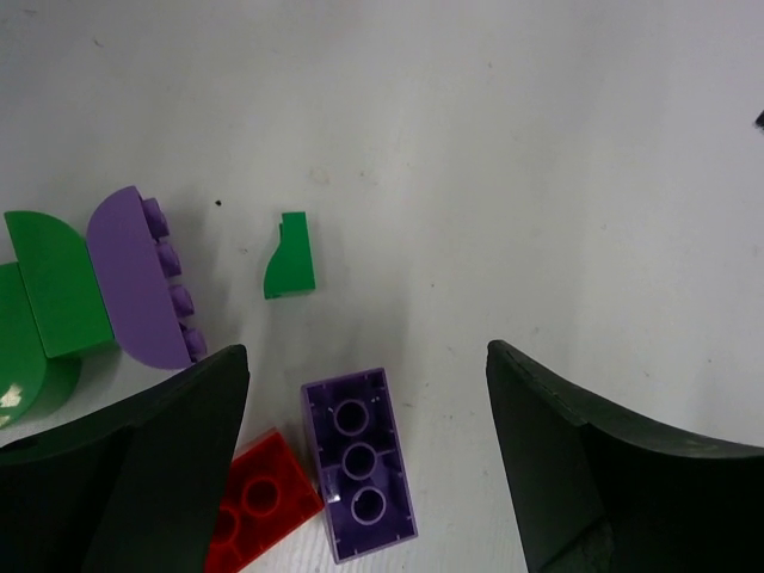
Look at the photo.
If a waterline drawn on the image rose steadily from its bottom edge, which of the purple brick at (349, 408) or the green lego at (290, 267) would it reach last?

the green lego

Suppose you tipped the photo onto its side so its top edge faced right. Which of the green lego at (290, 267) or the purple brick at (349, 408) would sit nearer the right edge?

the green lego

